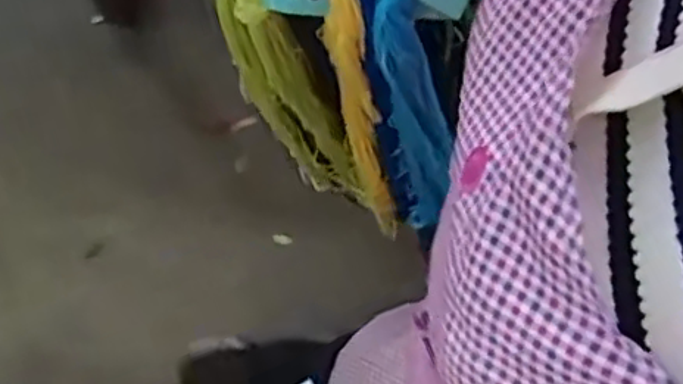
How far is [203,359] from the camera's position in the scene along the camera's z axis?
124.2 cm

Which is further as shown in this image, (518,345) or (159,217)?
(159,217)

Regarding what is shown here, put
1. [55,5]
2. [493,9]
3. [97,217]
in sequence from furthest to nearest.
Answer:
[55,5]
[97,217]
[493,9]

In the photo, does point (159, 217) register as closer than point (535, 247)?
No

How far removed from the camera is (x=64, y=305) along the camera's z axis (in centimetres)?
138.1

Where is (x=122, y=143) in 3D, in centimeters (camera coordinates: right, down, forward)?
(-36.2, -8.1, 140.5)

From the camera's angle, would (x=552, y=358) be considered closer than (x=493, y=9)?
Yes

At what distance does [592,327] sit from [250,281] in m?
1.198

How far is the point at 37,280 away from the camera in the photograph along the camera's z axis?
1.380 m

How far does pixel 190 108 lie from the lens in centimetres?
142.7

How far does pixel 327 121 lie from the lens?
625 mm

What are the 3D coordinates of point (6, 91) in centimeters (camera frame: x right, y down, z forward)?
(-60.8, -18.2, 154.5)

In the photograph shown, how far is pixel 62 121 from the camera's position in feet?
4.541

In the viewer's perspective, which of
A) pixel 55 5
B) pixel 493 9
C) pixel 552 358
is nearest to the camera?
pixel 552 358

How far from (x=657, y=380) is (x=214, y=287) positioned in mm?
1224

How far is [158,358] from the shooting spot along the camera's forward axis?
54.07 inches

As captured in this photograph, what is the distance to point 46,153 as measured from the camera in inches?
54.46

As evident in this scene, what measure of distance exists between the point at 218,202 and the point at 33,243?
0.996 feet

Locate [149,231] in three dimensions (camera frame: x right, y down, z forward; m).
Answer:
(-0.319, 0.066, 1.413)

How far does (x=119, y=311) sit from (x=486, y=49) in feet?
3.828

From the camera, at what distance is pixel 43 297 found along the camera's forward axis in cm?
137.7

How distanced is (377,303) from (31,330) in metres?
0.558

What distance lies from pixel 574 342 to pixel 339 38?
0.279 metres
